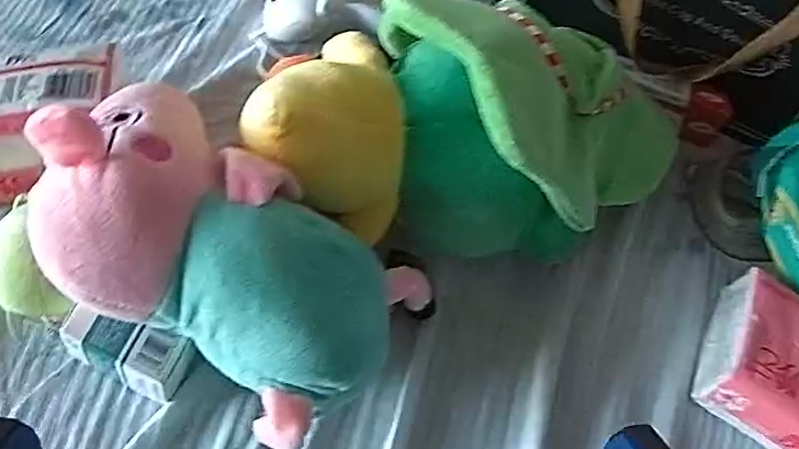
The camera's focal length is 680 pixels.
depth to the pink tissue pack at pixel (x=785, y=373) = 31.6 cm.
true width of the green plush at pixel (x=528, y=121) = 13.4 cm.
